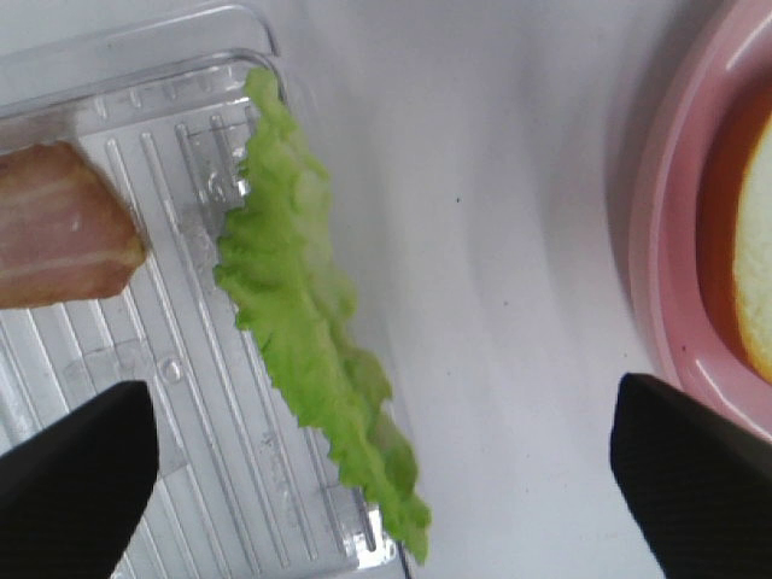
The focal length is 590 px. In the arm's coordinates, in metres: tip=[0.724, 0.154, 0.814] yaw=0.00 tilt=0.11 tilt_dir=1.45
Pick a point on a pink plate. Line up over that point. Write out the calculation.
Pink plate: at (730, 54)
Spot straight below the gripper: (375, 289)
Gap right in the picture ≈ 0.106 m
Gap up in the picture ≈ 0.080 m
Picture right, in the arm's axes = (cos(yaw), sin(yaw)) = (cos(0.00), sin(0.00)) = (1.000, 0.000)
Picture up, in the arm's axes = (-sin(yaw), cos(yaw)) = (0.000, 1.000)
Move = gap right × picture right + gap up × picture up = 0.106 × (1.000, 0.000) + 0.080 × (0.000, 1.000) = (0.106, 0.080) m
Target = tip + move = (0.724, 0.154) + (0.106, 0.080) = (0.830, 0.234) m
Distance to move = √(0.106² + 0.080²) = 0.133 m
Lined up to begin with (within 0.02 m)? 0.133 ≥ 0.02, so no
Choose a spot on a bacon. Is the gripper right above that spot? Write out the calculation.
Bacon: at (70, 244)
Spot straight below the gripper: (375, 289)
Gap right in the picture ≈ -0.097 m
Gap up in the picture ≈ 0.017 m
Picture right, in the arm's axes = (cos(yaw), sin(yaw)) = (cos(0.00), sin(0.00)) = (1.000, 0.000)
Picture up, in the arm's axes = (-sin(yaw), cos(yaw)) = (0.000, 1.000)
Move = gap right × picture right + gap up × picture up = -0.097 × (1.000, 0.000) + 0.017 × (0.000, 1.000) = (-0.097, 0.017) m
Target = tip + move = (0.724, 0.154) + (-0.097, 0.017) = (0.627, 0.171) m
Distance to move = √((-0.097)² + 0.017²) = 0.098 m
Lined up (within 0.02 m)? 0.098 ≥ 0.02, so no
